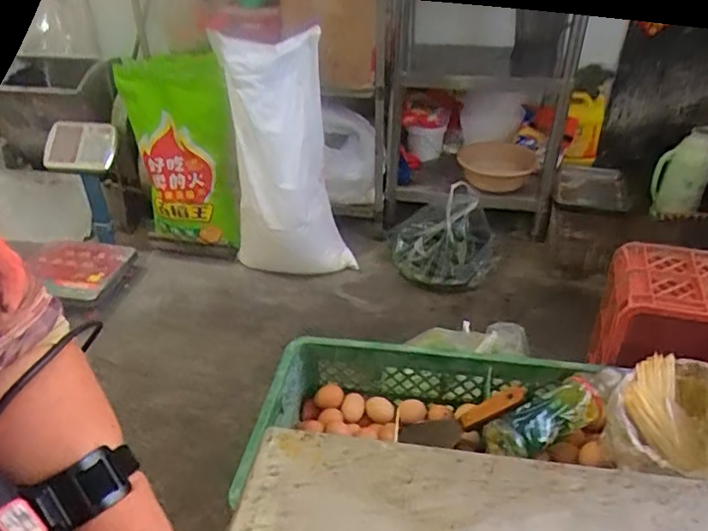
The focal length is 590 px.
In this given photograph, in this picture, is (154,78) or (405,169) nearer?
(154,78)

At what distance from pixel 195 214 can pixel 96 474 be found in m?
1.581

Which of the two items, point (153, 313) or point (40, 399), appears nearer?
point (40, 399)

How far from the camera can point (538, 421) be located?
0.808 m

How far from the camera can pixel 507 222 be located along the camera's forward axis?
2.243 metres

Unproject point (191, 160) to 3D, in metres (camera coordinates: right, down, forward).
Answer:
(-0.499, -0.322, 1.807)

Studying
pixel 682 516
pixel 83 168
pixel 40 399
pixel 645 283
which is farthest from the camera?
pixel 83 168

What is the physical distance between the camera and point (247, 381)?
1650 mm

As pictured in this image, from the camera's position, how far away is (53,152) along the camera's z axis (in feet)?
6.140

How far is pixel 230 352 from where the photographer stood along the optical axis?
176.3 centimetres

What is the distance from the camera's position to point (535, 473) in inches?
21.16

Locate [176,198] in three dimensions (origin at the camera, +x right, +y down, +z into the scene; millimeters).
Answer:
(-558, -211, 1845)

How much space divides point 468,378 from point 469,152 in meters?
1.407

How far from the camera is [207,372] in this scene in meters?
1.705

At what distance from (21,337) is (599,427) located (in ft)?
2.578

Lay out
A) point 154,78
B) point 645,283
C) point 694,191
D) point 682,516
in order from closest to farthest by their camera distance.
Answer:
1. point 682,516
2. point 645,283
3. point 154,78
4. point 694,191

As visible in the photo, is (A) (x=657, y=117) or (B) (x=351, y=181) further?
(A) (x=657, y=117)

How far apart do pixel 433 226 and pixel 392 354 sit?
1005 mm

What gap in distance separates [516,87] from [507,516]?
159.1 centimetres

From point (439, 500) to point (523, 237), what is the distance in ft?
5.942

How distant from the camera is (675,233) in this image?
6.151ft

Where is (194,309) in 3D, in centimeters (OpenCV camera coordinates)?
(-51.2, 14.1, 188.3)

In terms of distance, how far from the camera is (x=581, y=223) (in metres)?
2.069
